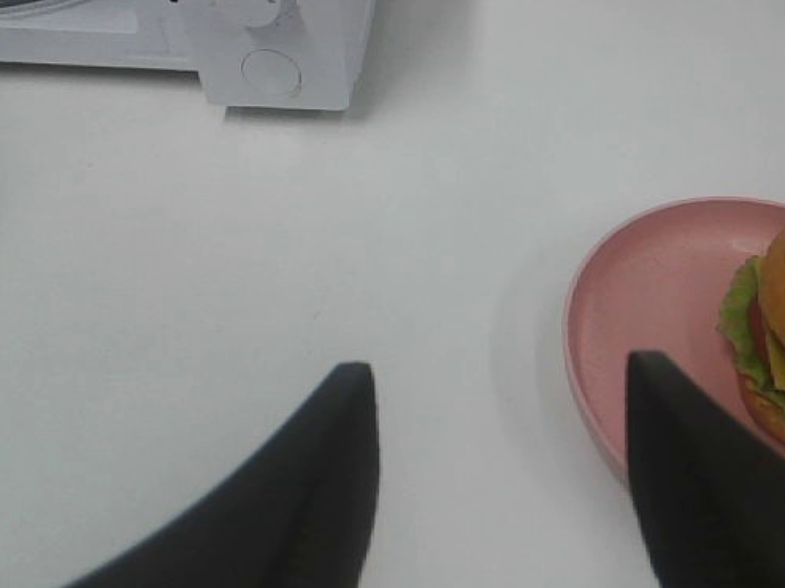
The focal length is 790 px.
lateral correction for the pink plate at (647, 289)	Right.
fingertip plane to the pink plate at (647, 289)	285 mm.
